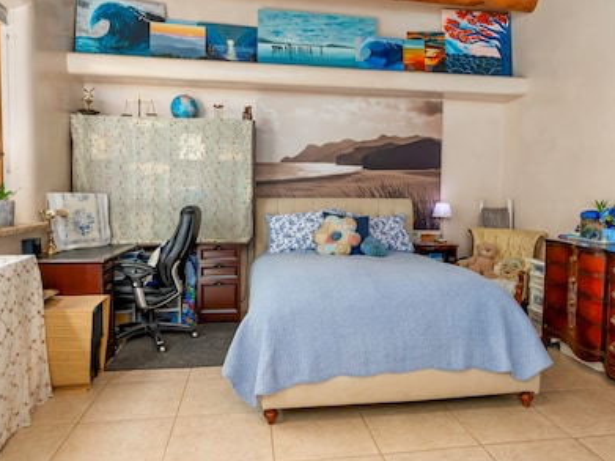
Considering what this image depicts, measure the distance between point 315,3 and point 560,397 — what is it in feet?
14.2

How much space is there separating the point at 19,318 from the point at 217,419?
48.1 inches

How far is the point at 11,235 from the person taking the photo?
3.09 metres

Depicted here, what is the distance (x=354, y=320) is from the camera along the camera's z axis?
2412mm

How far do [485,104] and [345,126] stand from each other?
175cm

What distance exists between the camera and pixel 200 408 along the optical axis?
262 centimetres

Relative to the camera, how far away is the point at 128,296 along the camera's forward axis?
3.63 m

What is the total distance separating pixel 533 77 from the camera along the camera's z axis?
4.47 m

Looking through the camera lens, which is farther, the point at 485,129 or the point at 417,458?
the point at 485,129

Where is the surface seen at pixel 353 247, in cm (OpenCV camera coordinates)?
(41, 15, 374)

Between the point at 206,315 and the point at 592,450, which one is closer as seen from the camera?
the point at 592,450

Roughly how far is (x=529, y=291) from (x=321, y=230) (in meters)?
2.07

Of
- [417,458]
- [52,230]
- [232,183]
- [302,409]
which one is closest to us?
[417,458]

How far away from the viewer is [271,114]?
184 inches

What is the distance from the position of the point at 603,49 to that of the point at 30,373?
4.86 meters

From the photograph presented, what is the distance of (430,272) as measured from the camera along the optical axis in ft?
9.14

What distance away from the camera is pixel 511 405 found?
8.66 feet

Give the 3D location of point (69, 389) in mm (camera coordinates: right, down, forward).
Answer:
(-1523, 1019, 2836)

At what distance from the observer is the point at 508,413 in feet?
8.34

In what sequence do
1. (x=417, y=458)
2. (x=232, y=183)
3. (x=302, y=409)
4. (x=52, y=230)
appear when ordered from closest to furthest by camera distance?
(x=417, y=458)
(x=302, y=409)
(x=52, y=230)
(x=232, y=183)

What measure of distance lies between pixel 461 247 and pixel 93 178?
13.5 ft

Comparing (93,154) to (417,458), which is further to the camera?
(93,154)

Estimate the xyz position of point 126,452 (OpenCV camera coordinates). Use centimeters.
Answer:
(-89, 110, 218)
